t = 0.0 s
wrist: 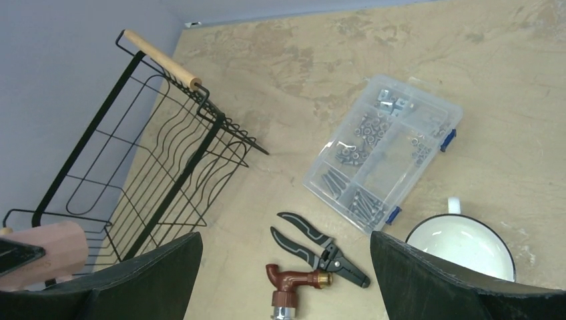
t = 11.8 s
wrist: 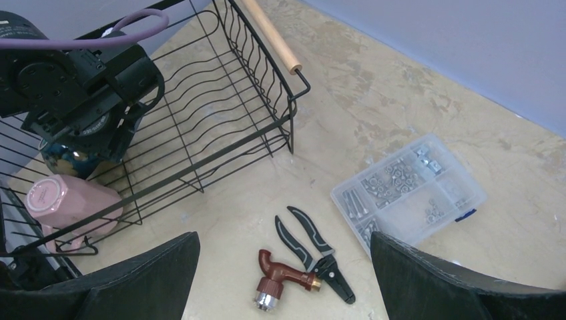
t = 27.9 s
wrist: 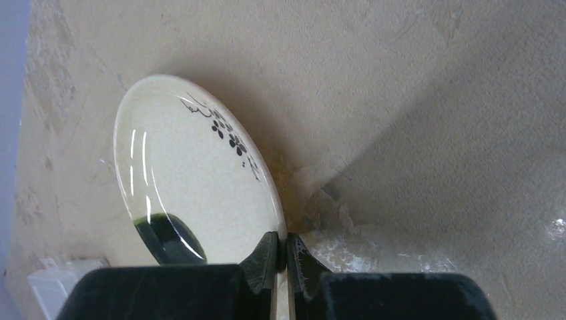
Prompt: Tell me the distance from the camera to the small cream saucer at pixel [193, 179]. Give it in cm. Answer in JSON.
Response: {"result_cm": 18.9}

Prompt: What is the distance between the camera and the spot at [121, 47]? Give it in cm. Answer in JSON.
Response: {"result_cm": 20.1}

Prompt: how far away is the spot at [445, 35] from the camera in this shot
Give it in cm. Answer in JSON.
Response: {"result_cm": 10.0}

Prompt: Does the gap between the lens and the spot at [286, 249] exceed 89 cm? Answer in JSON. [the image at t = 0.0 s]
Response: {"result": false}

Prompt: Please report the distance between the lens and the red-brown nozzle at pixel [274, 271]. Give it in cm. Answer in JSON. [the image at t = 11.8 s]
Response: {"result_cm": 44.1}

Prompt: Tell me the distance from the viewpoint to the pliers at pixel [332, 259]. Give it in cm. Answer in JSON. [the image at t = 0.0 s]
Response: {"result_cm": 42.1}

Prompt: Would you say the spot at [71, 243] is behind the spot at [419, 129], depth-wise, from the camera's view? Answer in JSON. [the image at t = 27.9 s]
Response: {"result": true}

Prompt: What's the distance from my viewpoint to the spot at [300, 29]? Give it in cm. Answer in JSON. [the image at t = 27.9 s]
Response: {"result_cm": 12.7}

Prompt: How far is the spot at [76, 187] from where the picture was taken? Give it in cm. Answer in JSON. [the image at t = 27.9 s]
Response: {"result_cm": 31.1}

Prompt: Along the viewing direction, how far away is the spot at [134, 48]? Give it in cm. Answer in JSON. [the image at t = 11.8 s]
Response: {"result_cm": 31.1}

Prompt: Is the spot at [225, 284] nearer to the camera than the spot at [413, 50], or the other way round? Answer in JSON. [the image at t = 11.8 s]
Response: {"result": "spot at [225, 284]"}

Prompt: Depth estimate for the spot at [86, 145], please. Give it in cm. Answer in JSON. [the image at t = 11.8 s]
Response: {"result_cm": 38.7}

